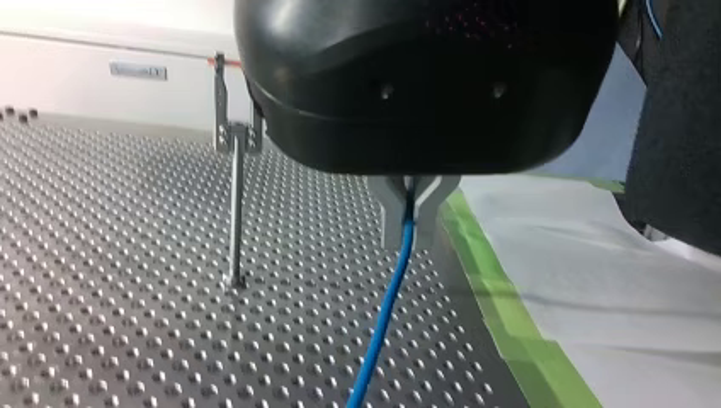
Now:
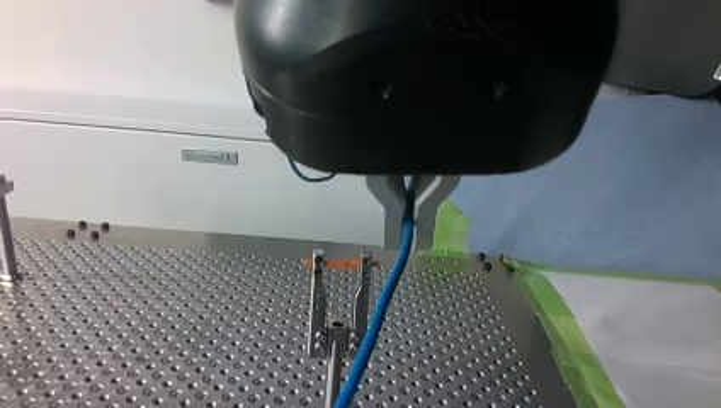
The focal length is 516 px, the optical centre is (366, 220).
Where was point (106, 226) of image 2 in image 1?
[34, 113]
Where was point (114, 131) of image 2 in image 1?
[40, 41]
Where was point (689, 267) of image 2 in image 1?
[574, 173]
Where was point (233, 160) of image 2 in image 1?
[162, 75]
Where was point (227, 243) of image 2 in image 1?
[154, 131]
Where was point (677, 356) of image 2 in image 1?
[543, 222]
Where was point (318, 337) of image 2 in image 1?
[223, 135]
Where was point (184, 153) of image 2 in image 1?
[112, 66]
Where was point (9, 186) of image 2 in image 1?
out of view
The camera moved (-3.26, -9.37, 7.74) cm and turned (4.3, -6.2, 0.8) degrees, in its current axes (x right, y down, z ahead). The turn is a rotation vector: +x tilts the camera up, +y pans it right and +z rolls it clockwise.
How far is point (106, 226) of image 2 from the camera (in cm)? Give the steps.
Match in image 1: (34, 113)
Lens distortion: small
Without the rotation = (34, 113) rotated by (-4.3, 6.2, -0.8) degrees = (110, 162)
Shift in y = 162 - 226 = -64 px
Pixels from centre = 162 - 220 = -58 px
Depth = (focal length * move down - pixels from centre * move ahead) / shift = (516 * (-9.37) - (-58) * 7.74) / (-64) = (-4834.92 - (-448.92)) / (-64) = -4386 / (-64) = 68.5 cm
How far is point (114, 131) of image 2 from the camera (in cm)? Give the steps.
Match in image 1: (40, 41)
Lens distortion: small
Without the rotation = (40, 41) rotated by (-4.3, 6.2, -0.8) degrees = (117, 96)
Shift in y = 96 - 131 = -35 px
Pixels from centre = 96 - 220 = -124 px
Depth = (focal length * move down - pixels from centre * move ahead) / shift = (516 * (-9.37) - (-124) * 7.74) / (-35) = (-4834.92 - (-959.76)) / (-35) = -3875.16 / (-35) = 110.7 cm
